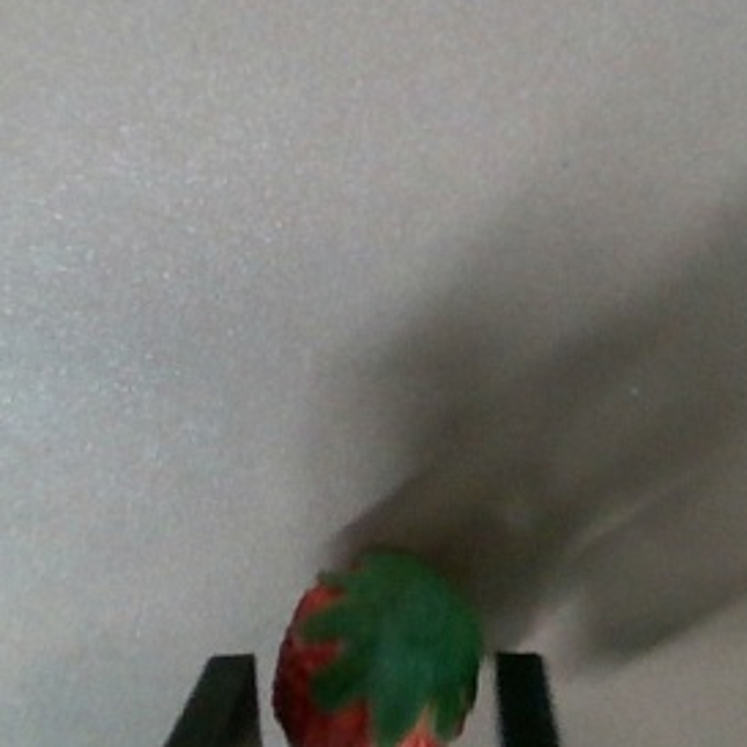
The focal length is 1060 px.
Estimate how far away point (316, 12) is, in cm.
14.7
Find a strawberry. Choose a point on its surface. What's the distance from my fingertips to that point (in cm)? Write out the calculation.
Where the fingertips would meet: pixel (374, 704), depth ≈ 16.4 cm
Strawberry: pixel (378, 649), depth ≈ 14.9 cm
Ahead = object depth - fingertip depth = 14.9 - 16.4 = -1.5 cm
Right of the fingertips ≈ 0.2 cm
Down from the fingertips ≈ -1.3 cm
Distance = sqrt(ahead^2 + right^2 + down^2) = sqrt((-1.5)^2 + 0.2^2 + (-1.3)^2) = 2.0 cm
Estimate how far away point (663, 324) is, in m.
0.16
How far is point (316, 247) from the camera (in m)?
0.16
